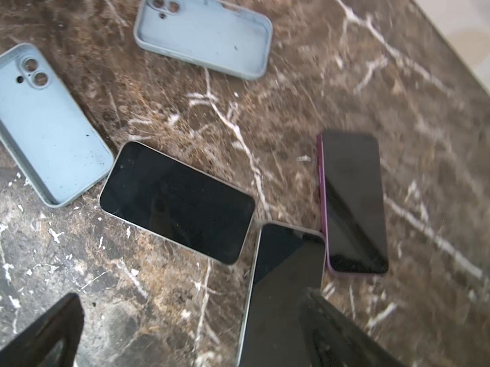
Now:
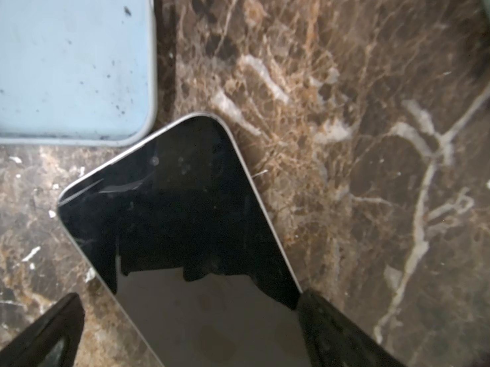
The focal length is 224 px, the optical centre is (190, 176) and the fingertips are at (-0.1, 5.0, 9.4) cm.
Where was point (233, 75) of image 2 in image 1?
[129, 127]
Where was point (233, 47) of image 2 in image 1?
[124, 121]
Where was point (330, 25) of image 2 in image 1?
[147, 95]
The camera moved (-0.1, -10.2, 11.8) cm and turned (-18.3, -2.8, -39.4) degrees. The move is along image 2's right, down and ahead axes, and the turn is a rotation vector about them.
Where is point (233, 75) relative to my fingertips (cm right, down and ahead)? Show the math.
Match in image 1: (129, 127)
Lens distortion: small
With the camera's turn undone = (129, 127) rotated by (18.3, 2.8, 39.4) degrees = (209, 20)
Disparity in y = 20 - 75 = -55 px
Pixels from centre = 20 - 176 = -156 px
Depth = (focal length · move down - pixels from centre · move ahead) / disparity = (224 · (-10.2) - (-156) · 11.8) / (-55) = (-2284.8 - (-1840.8)) / (-55) = -444 / (-55) = 8.1 cm
Right of the camera ≈ 1.5 cm
Down from the camera ≈ -3.4 cm
Offset = (right, down, depth) - fingertips = (1.5, -3.4, 8.1) - (-0.1, 5.0, 9.4) = (1.6, -8.4, -1.3) cm
If I closed now, would that point be between the fingertips? no
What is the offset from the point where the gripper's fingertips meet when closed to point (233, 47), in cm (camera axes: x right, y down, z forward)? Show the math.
Match in image 1: (124, 121)
Lens distortion: small
With the camera's turn undone = (124, 121) rotated by (18.3, 2.8, 39.4) degrees = (209, 9)
Disparity in y = 9 - 47 = -38 px
Pixels from centre = 9 - 176 = -167 px
Depth = (focal length · move down - pixels from centre · move ahead) / disparity = (224 · (-10.2) - (-167) · 11.8) / (-38) = (-2284.8 - (-1970.6)) / (-38) = -314.2 / (-38) = 8.3 cm
Right of the camera ≈ 1.6 cm
Down from the camera ≈ -4.5 cm
Offset = (right, down, depth) - fingertips = (1.6, -4.5, 8.3) - (-0.1, 5.0, 9.4) = (1.7, -9.5, -1.1) cm
If I closed now, would that point be between the fingertips? no
